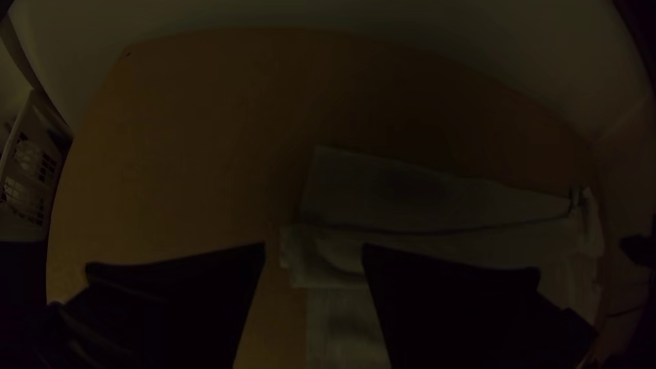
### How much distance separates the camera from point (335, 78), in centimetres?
22.5 centimetres

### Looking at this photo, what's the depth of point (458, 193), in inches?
7.3 inches

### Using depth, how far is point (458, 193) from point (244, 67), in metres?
0.245 metres

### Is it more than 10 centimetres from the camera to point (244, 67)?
yes

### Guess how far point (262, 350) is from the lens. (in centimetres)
13.1 centimetres

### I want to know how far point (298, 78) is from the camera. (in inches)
8.7 inches

